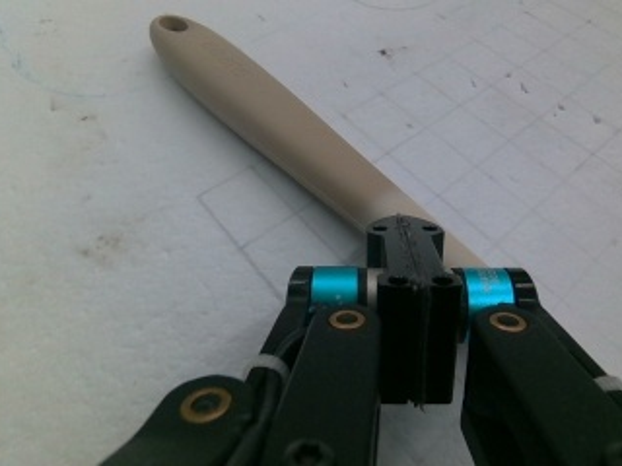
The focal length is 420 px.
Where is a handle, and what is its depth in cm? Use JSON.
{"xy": [230, 82], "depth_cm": 13.4}
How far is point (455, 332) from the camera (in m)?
0.076
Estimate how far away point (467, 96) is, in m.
0.165
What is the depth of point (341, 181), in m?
0.108
